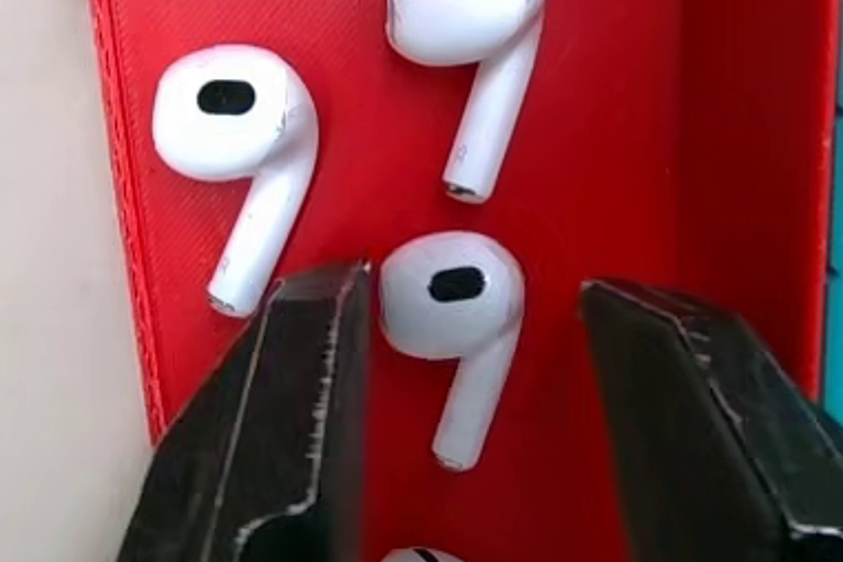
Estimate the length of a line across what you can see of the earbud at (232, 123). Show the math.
Actual size: about 2.5 cm
Edges: (206, 50), (280, 256)
Apparent size = sqrt((280 - 206)^2 + (256 - 50)^2) = 219 px
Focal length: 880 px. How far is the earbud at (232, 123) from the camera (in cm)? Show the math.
Distance from the camera = focal length * actual size / apparent size = 880 * 2.5 / 219 = 10.0 cm
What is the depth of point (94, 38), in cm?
10.3
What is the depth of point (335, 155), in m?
0.105
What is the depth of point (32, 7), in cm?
10.1
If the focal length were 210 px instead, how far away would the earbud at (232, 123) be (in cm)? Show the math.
Distance from the camera = focal length * actual size / apparent size = 210 * 2.5 / 219 = 2.4 cm
